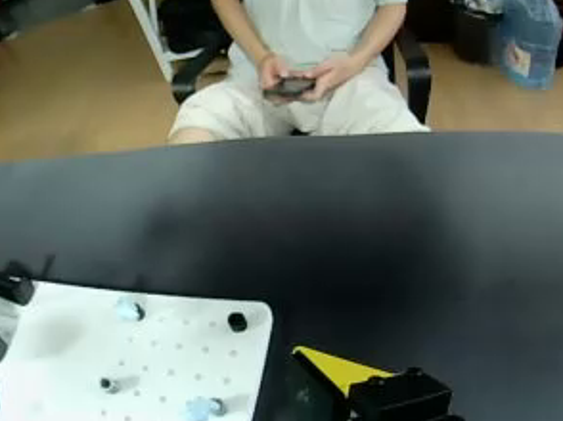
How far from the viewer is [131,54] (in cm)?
235.0

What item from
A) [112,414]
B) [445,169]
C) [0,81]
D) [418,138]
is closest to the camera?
[112,414]

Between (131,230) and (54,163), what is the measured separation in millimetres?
192

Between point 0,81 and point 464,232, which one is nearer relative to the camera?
point 464,232

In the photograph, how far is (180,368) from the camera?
10.09 inches

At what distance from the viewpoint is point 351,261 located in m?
0.30

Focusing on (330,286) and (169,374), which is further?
(330,286)

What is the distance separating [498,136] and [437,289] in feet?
0.62

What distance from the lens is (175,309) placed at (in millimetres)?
288

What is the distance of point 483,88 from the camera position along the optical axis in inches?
65.57

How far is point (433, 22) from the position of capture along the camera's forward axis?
6.096 feet

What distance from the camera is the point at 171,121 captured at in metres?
1.77

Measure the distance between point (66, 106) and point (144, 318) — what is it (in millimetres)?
2227

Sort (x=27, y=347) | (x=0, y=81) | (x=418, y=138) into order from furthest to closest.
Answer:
1. (x=0, y=81)
2. (x=418, y=138)
3. (x=27, y=347)

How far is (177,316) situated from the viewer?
11.15 inches

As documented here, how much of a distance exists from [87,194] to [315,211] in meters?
0.24

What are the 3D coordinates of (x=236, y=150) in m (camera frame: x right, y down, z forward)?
(-0.044, -0.061, 0.406)

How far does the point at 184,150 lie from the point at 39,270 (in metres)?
0.20

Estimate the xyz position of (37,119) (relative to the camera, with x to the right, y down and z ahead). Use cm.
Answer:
(-142.1, -56.4, 205.5)

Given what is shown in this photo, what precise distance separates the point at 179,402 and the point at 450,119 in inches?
63.66

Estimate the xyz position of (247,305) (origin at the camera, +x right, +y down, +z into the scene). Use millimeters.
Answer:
(-22, 67, 283)

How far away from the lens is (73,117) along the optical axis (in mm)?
1968

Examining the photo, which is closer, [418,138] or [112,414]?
[112,414]
